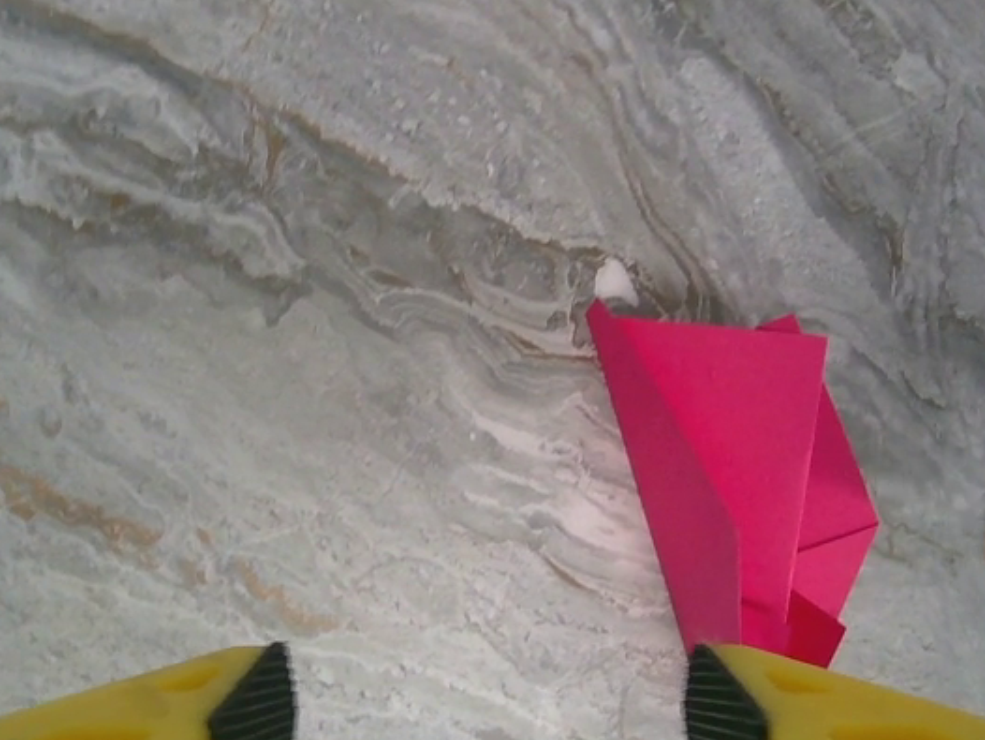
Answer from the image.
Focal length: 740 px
How much does the wrist need to advance for the fingertips to be even with the paper plane at pixel (x=697, y=384)? Roughly is fine.
Around 0.17 m
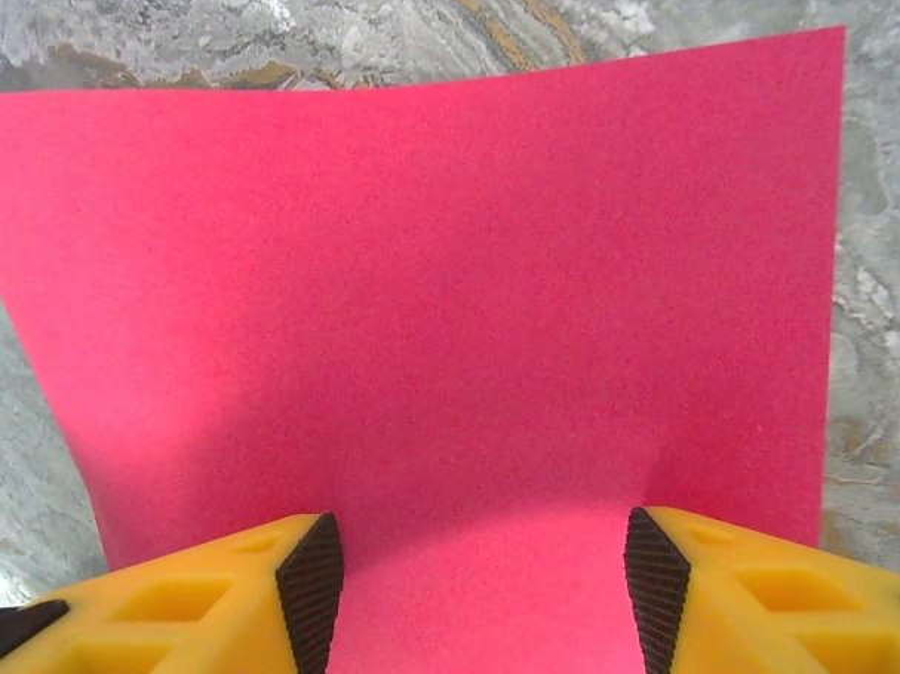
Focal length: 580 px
How much does the wrist need to advance for the fingertips to be even with the paper at pixel (x=482, y=317)? Roughly is fine.
Around 0.02 m
